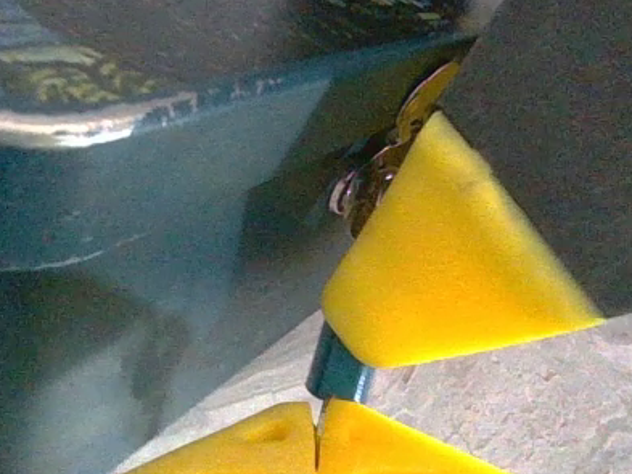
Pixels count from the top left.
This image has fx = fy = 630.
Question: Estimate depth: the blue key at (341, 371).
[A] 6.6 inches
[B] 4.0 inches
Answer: [B] 4.0 inches

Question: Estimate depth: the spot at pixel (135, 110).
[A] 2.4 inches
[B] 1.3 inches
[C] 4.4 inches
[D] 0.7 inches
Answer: [A] 2.4 inches

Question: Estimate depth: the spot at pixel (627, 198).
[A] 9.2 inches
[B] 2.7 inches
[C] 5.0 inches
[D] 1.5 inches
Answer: [B] 2.7 inches

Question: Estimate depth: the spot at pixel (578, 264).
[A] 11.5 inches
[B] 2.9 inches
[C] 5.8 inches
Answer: [B] 2.9 inches

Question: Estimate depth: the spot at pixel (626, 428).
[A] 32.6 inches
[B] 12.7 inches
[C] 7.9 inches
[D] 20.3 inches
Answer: [B] 12.7 inches

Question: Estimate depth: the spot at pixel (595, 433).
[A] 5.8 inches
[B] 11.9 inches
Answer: [B] 11.9 inches

